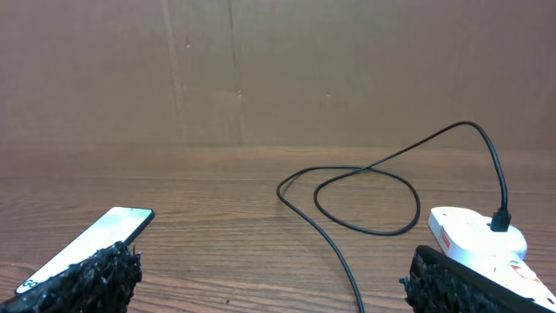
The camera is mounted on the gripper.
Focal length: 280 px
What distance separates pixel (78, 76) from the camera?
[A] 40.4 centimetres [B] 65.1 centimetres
B
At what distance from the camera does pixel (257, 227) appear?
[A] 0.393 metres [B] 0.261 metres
A
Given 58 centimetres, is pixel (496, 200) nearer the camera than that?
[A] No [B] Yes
B
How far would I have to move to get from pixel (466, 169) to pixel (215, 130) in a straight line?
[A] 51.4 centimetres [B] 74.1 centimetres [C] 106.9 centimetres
A
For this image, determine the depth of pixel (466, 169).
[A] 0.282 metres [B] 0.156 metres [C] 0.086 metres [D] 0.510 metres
D
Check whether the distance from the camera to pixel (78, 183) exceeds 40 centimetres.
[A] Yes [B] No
A
